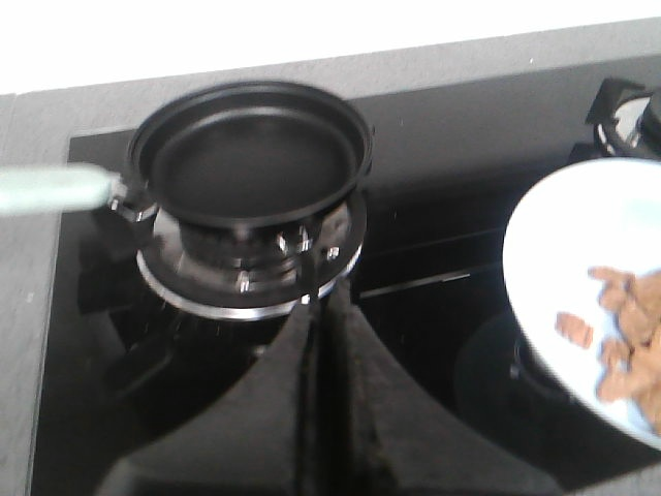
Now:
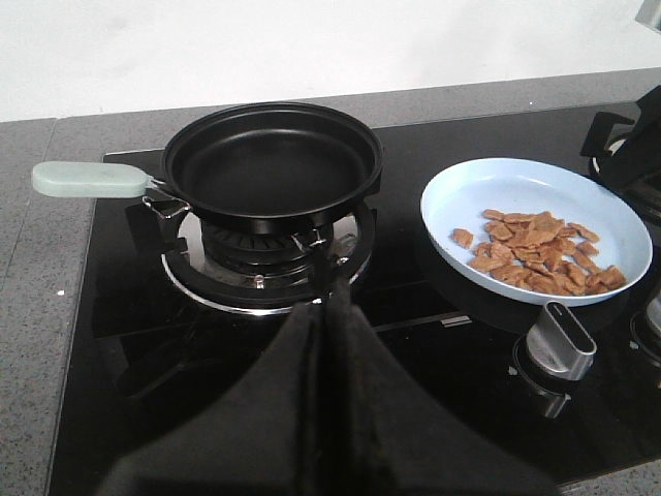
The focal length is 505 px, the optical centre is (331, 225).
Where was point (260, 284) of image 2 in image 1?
[244, 285]
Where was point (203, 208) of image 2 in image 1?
[177, 212]
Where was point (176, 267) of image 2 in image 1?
[152, 266]
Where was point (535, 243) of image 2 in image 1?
hidden
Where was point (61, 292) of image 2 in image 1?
[30, 297]
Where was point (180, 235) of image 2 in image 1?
[155, 231]
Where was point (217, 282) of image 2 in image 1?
[197, 285]
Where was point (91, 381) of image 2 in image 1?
[65, 401]
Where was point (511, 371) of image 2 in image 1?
[512, 374]
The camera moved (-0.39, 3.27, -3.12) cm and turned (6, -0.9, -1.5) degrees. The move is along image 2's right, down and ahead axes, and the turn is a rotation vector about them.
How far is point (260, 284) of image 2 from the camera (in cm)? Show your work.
Match in image 1: (244, 285)
Lens distortion: small
Without the rotation = (244, 285) rotated by (-6, 0.9, 1.5) degrees = (248, 337)
Shift in y = 337 - 284 = 53 px
Pixels from centre = 337 - 225 = 112 px
Depth = (focal length * move down - pixels from centre * move ahead) / shift = (505 * 3.27 - 112 * (-3.12)) / 53 = (1651.35 - (-349.44)) / 53 = 2000.79 / 53 = 37.8 cm
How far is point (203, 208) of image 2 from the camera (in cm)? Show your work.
Match in image 1: (177, 212)
Lens distortion: small
Without the rotation = (177, 212) rotated by (-6, 0.9, 1.5) degrees = (185, 261)
Shift in y = 261 - 208 = 53 px
Pixels from centre = 261 - 225 = 36 px
Depth = (focal length * move down - pixels from centre * move ahead) / shift = (505 * 3.27 - 36 * (-3.12)) / 53 = (1651.35 - (-112.32)) / 53 = 1763.67 / 53 = 33.3 cm
